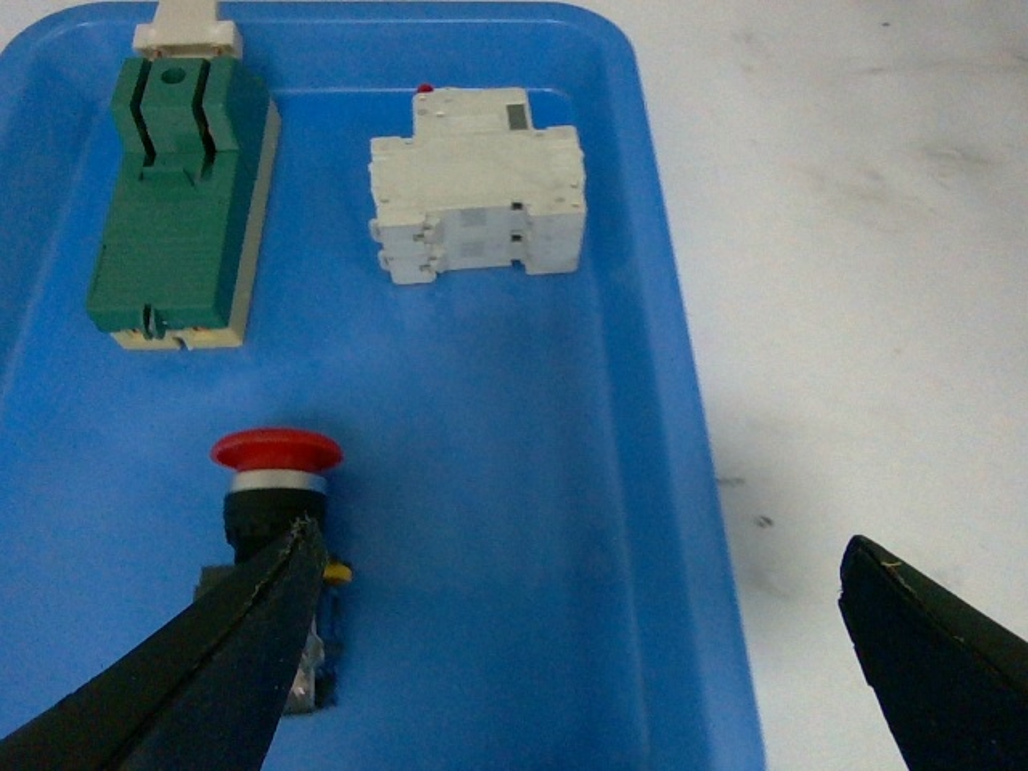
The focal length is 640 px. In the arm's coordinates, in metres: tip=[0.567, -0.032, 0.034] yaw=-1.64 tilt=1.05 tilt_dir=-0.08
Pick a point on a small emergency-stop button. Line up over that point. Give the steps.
Small emergency-stop button: pixel (278, 455)
Going straight down, the gripper lands at: (529, 644)
Gap right in the picture ~ -0.074 m
Gap up in the picture ~ 0.044 m
Picture right, in the arm's axes = (cos(yaw), sin(yaw)) = (cos(-1.64), sin(-1.64)) = (-0.069, -0.998)
Picture up, in the arm's axes = (-sin(yaw), cos(yaw)) = (0.998, -0.069)
Move = gap right * picture right + gap up * picture up = -0.074 * (-0.069, -0.998) + 0.044 * (0.998, -0.069) = (0.049, 0.071) m
New position = tip + move = (0.567, -0.032) + (0.049, 0.071) = (0.616, 0.039) m
Length of the move = sqrt(0.049**2 + 0.071**2) = 0.086 m
Already lined up (within 0.02 m)? 0.086 >= 0.02, so no
